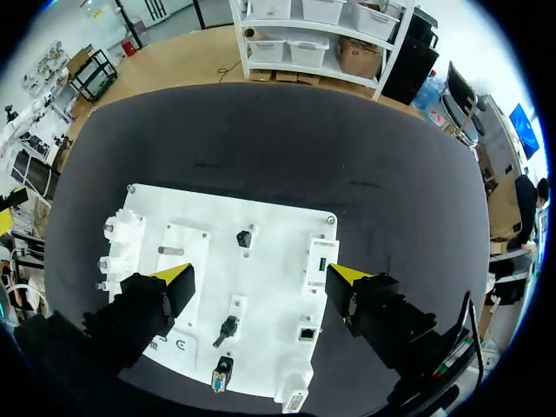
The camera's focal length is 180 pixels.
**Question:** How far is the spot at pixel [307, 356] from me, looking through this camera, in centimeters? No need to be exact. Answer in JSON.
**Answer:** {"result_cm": 15}

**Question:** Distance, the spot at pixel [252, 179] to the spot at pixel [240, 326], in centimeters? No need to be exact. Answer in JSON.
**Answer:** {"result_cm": 18}

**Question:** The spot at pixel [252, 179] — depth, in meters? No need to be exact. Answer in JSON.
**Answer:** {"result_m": 0.23}

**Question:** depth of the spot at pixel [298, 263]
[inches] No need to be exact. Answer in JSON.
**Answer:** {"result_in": 7}

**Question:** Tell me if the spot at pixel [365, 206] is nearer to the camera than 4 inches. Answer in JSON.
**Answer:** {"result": false}

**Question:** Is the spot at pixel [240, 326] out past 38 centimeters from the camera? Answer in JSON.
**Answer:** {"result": false}

